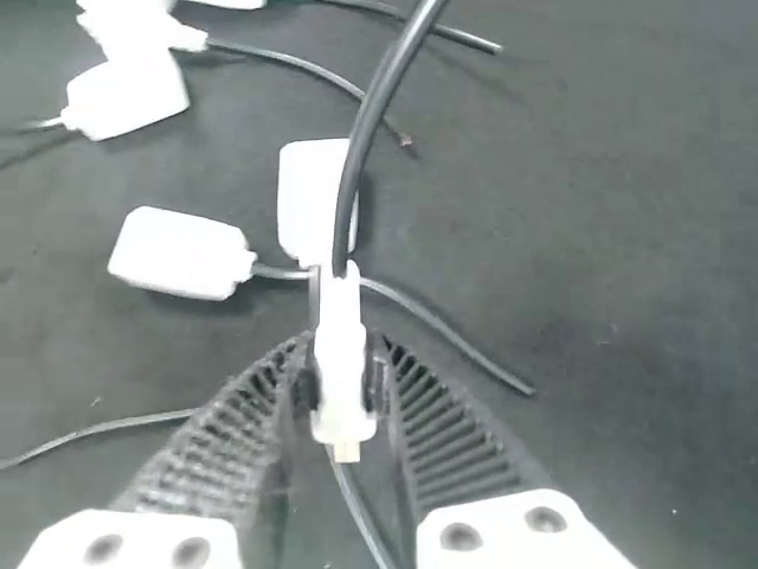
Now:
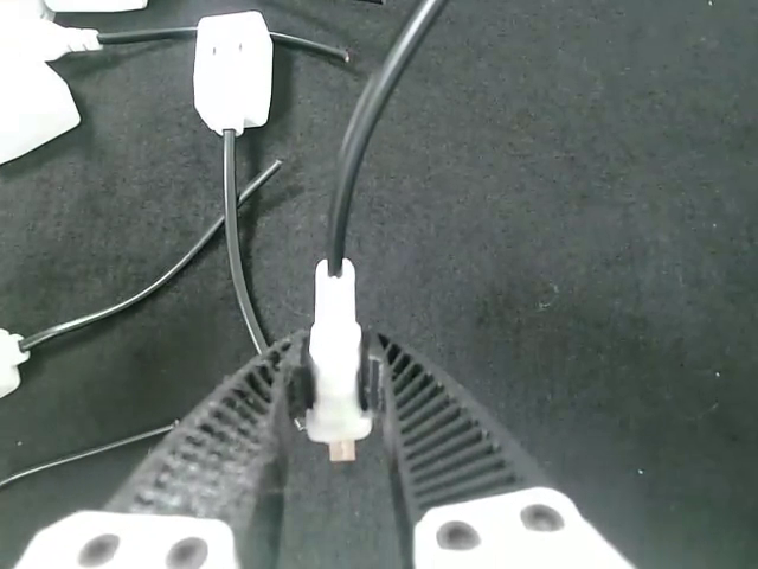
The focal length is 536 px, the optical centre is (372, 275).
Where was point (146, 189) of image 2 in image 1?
[239, 179]
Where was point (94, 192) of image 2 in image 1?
[191, 176]
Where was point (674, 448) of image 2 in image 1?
[711, 493]
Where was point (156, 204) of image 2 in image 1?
[248, 195]
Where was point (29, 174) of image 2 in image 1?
[133, 151]
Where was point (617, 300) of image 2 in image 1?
[675, 346]
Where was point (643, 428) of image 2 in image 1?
[685, 470]
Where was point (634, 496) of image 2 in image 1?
[667, 531]
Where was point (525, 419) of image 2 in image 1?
[572, 444]
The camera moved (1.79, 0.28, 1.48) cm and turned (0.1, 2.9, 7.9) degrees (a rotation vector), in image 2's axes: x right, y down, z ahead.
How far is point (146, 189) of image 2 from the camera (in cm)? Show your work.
Same point in image 1: (239, 179)
Lens distortion: small
Without the rotation = (239, 179) rotated by (-0.1, -2.9, -7.9) degrees = (198, 200)
Parallax in x = 198 − 146 = 52 px
Pixels from centre = 198 − 372 = -174 px
Depth = (focal length × move right − pixels from centre × move ahead) / parallax = (536 × 1.79 − (-174) × 1.48) / 52 = (959.44 − (-257.52)) / 52 = 1216.96 / 52 = 23.4 cm
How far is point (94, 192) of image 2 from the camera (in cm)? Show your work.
Same point in image 1: (191, 176)
Lens distortion: small
Without the rotation = (191, 176) rotated by (-0.1, -2.9, -7.9) degrees = (148, 203)
Parallax in x = 148 − 94 = 54 px
Pixels from centre = 148 − 372 = -224 px
Depth = (focal length × move right − pixels from centre × move ahead) / parallax = (536 × 1.79 − (-224) × 1.48) / 54 = (959.44 − (-331.52)) / 54 = 1290.96 / 54 = 23.9 cm
